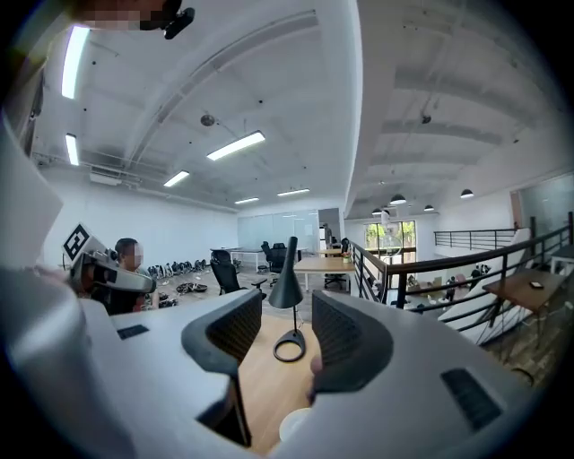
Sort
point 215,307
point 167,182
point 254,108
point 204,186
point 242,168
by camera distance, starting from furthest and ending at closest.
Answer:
point 204,186 > point 242,168 > point 167,182 > point 254,108 > point 215,307

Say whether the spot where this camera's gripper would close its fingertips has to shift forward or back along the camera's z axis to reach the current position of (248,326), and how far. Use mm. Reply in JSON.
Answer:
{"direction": "back", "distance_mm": 31}

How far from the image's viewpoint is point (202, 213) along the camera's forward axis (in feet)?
16.503

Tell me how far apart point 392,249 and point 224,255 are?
6.596 meters

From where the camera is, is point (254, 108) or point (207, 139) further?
point (207, 139)

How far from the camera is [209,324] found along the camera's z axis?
0.152ft

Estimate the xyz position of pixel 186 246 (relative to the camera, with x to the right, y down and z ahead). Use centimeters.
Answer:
(-378.3, 79.1, 422.5)

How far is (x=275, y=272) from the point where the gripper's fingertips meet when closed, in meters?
3.254

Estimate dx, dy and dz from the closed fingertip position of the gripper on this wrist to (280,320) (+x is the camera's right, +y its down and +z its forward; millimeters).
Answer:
(-46, 533, 621)

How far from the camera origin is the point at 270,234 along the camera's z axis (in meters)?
5.686

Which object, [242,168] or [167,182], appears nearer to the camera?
[167,182]

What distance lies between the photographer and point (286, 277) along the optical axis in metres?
0.532

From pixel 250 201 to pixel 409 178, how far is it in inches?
260.50

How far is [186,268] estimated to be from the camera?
4.004m

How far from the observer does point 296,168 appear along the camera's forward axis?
4.383 m

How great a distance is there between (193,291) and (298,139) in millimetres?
4461

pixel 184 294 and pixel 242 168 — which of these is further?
pixel 242 168

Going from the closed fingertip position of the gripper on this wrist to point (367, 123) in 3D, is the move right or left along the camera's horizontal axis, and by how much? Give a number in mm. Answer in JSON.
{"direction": "right", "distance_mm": 630}

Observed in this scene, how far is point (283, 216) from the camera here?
562.9cm

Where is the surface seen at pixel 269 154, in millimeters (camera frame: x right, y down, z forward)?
(-549, -2023, 3551)

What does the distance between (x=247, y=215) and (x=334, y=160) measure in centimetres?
431.3

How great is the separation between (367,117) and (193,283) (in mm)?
4281

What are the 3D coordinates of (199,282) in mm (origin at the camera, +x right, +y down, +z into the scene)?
(-2512, 1616, 3214)

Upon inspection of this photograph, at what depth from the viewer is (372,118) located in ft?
2.513

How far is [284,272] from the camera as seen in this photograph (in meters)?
0.553

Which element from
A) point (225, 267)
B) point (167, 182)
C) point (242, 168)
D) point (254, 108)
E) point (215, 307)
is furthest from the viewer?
point (242, 168)

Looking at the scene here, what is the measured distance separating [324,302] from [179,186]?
5.675 metres
